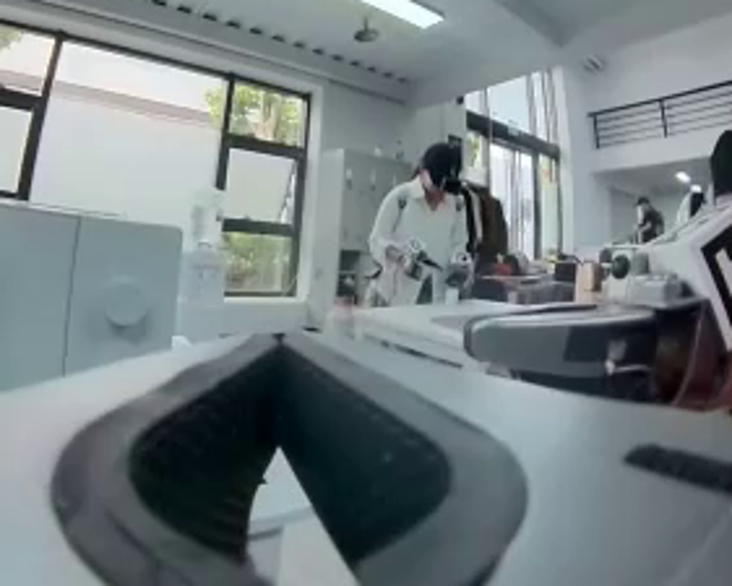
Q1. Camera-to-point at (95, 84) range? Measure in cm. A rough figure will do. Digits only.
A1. 242

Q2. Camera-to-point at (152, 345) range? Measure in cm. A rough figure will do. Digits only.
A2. 34

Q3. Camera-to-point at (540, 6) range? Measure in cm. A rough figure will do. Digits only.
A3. 257

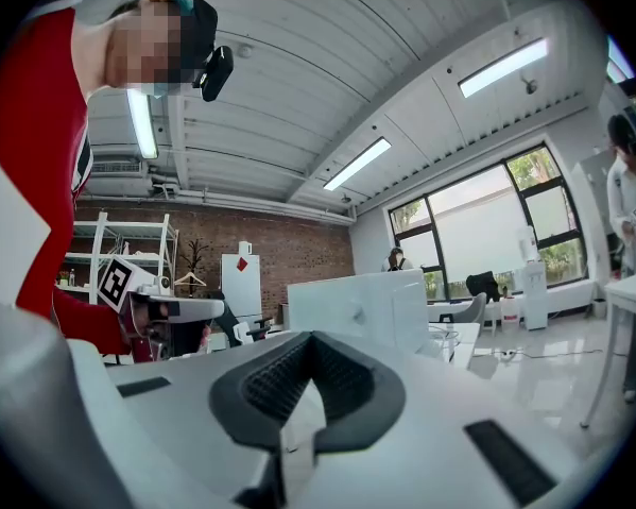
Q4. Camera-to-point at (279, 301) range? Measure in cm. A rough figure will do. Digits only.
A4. 283

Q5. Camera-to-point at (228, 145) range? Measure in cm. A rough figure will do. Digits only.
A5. 169

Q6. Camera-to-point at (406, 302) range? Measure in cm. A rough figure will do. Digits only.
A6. 39

